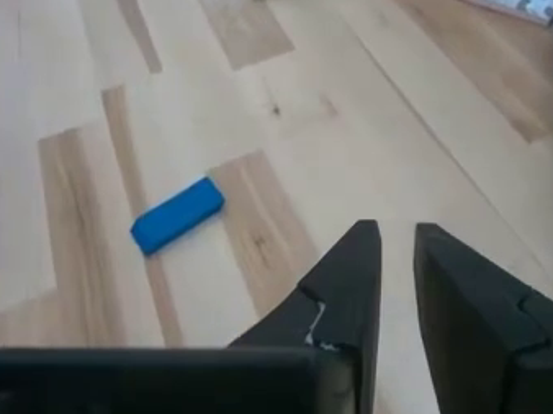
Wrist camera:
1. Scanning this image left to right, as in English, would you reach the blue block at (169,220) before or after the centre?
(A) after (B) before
(B)
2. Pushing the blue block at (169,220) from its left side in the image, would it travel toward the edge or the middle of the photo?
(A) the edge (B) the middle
(B)
